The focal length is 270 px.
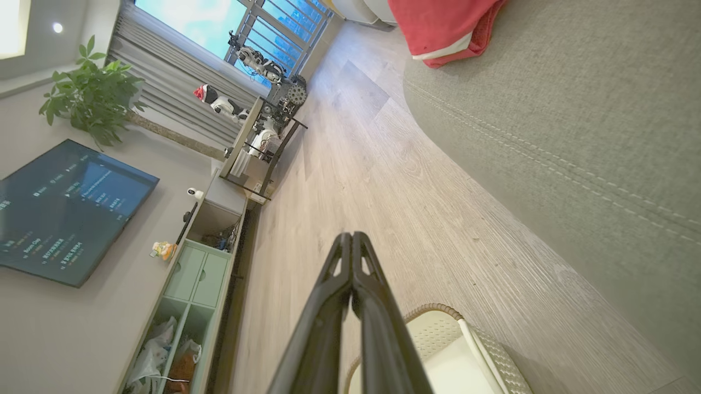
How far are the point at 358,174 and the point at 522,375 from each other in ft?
3.00

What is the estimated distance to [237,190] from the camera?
97.66 inches

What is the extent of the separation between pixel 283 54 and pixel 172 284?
10.293 feet

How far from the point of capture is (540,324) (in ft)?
1.45

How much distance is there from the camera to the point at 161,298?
1447 mm

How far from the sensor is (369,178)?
112.1 cm

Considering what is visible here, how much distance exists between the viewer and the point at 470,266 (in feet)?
1.94

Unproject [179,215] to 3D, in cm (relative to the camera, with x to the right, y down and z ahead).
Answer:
(-150.3, 15.7, 240.7)

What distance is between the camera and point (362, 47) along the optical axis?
2.06 metres

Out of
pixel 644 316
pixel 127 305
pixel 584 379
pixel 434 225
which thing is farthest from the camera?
pixel 127 305

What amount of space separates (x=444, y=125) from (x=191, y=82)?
3883 mm

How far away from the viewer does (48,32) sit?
253.9 centimetres

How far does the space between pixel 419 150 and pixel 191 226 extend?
2101 millimetres

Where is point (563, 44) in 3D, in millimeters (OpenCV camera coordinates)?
(152, -110, 190)

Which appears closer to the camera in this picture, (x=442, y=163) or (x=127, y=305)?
(x=442, y=163)

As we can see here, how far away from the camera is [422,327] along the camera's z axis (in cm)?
48.2

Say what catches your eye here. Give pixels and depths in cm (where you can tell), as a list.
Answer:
- seat (575, 110): 17.4 cm
- clothing (443, 22): 25.5 cm
- cluttered rack (268, 126): 345.7 cm
- plant (93, 93): 261.3 cm
- television (66, 208)
- low green cabinet (186, 296): 154.0 cm

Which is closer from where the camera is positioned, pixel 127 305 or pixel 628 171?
pixel 628 171
